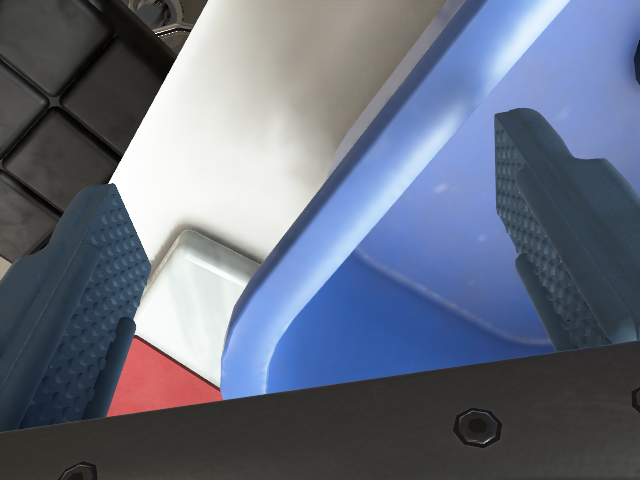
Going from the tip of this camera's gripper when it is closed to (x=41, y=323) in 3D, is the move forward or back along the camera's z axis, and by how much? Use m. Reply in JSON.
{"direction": "back", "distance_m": 0.047}

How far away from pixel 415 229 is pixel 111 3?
0.430 metres

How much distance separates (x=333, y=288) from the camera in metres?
0.334

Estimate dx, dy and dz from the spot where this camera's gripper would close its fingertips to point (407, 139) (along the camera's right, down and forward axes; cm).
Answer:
(2.8, -1.8, 1.9)

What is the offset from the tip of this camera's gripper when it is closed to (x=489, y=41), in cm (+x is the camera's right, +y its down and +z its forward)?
(4.8, -4.1, 0.3)

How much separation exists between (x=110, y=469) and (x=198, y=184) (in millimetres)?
330

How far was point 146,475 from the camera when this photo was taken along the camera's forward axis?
0.063 metres

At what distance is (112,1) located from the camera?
0.602 metres

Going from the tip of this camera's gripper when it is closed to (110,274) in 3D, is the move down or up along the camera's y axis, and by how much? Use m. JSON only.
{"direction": "down", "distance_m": 0.020}

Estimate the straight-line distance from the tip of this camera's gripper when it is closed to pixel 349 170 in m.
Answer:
0.030

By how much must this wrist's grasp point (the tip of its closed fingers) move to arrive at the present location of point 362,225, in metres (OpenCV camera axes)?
(0.016, 0.007, 0.035)

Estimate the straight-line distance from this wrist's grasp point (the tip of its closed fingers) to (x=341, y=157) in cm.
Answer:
15.0

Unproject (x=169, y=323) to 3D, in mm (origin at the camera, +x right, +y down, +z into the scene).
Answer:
(-106, 59, 414)

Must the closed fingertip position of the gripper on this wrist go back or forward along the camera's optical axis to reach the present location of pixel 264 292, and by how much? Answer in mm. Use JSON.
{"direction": "forward", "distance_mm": 50}

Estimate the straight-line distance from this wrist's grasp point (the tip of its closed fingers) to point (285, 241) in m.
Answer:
0.050

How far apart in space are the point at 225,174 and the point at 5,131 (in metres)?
0.409

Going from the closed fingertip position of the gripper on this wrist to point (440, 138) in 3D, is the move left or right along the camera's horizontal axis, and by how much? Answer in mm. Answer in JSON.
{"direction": "right", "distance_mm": 38}

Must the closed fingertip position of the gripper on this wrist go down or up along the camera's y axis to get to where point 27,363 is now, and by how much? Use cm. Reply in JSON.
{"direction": "down", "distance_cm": 3.2}

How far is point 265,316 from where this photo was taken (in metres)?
0.210

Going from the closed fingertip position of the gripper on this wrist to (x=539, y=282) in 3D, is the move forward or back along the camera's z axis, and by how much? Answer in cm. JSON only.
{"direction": "back", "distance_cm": 3.0}
